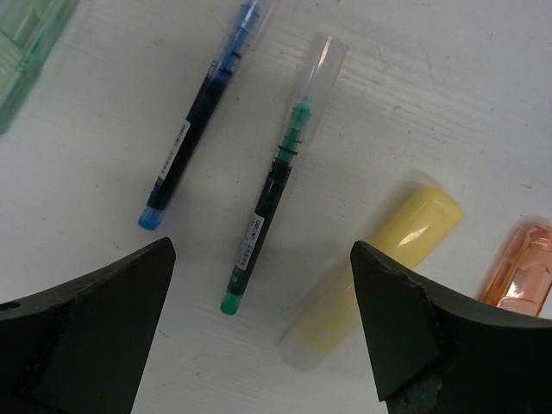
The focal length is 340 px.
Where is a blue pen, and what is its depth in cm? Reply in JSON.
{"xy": [203, 117], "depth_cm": 14.9}
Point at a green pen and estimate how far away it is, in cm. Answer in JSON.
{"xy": [276, 181], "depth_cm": 15.7}
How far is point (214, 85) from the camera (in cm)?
14.5
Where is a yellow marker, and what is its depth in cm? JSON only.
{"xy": [412, 231], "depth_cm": 15.1}
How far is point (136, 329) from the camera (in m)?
0.114
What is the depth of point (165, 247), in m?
0.145
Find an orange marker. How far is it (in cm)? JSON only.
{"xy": [523, 267], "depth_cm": 16.1}
